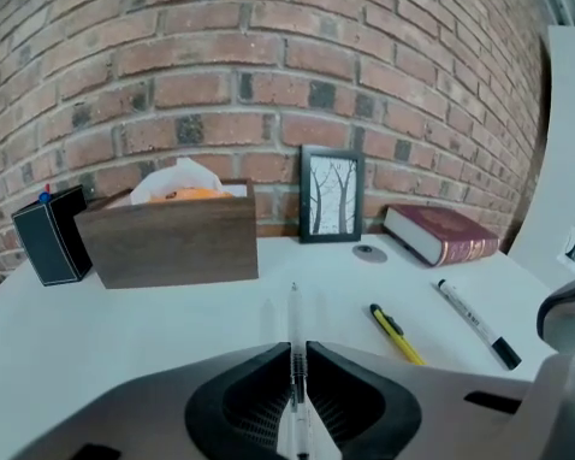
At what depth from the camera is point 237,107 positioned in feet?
0.77

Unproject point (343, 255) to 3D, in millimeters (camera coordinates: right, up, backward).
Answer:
(86, -39, -268)

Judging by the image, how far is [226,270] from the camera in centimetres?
19.7

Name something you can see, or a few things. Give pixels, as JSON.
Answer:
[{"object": "white desk", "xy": [96, 337]}, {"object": "clear pen", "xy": [294, 312]}]

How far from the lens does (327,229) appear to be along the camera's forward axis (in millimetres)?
297

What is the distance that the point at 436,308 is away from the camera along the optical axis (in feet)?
0.55

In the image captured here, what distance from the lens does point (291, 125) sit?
0.853 ft

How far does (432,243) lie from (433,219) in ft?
0.28

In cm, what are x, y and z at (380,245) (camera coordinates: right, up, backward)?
(16.8, -2.5, -30.5)

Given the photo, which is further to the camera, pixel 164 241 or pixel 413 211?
pixel 413 211

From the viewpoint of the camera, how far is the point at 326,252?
10.85 inches

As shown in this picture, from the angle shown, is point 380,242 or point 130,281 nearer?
point 130,281

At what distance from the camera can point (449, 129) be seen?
0.30 meters

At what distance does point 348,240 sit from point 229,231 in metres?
0.21

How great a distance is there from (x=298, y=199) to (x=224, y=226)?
0.17 metres

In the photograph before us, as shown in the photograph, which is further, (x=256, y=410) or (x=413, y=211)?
(x=413, y=211)

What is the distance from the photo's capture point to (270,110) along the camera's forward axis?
245 millimetres

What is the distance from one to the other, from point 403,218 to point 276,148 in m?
0.25
